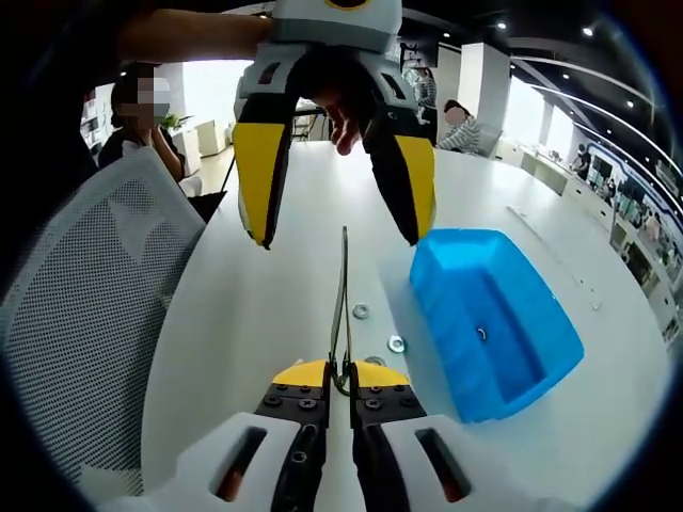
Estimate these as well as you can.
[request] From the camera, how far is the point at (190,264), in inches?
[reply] around 8.8 inches
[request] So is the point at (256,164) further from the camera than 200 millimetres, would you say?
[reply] no
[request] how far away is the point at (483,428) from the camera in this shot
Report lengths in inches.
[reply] around 4.2 inches
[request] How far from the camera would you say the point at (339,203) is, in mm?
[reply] around 337 millimetres
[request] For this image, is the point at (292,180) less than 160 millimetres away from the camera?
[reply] no
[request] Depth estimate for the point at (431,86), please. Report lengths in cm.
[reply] around 152.7 centimetres
